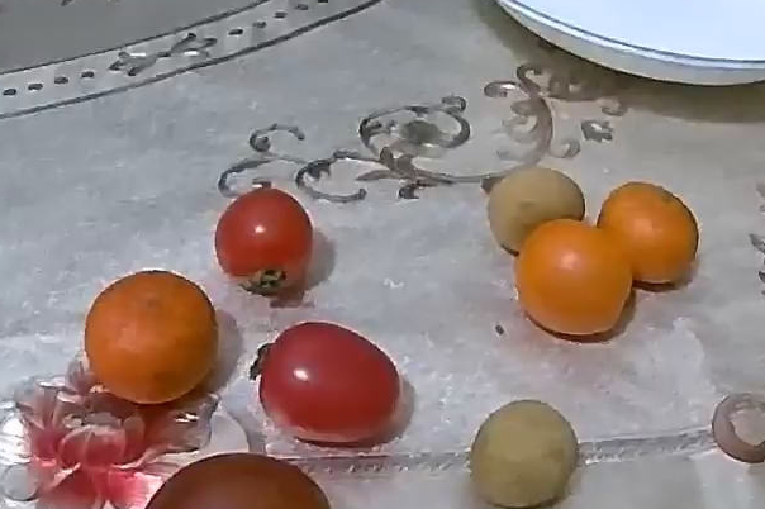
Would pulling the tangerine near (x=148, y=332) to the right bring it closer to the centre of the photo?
Yes.
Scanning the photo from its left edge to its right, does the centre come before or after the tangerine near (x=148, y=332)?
After.
